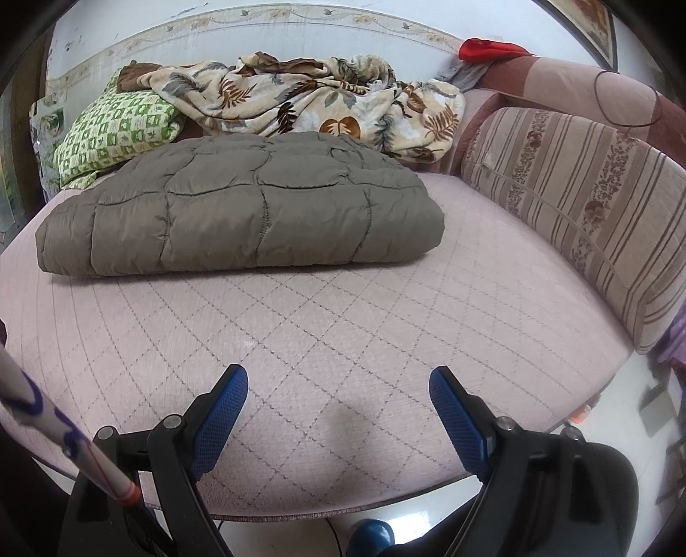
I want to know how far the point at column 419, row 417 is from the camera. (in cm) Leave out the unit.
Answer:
17.1
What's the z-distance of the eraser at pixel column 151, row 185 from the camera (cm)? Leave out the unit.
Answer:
not in this picture
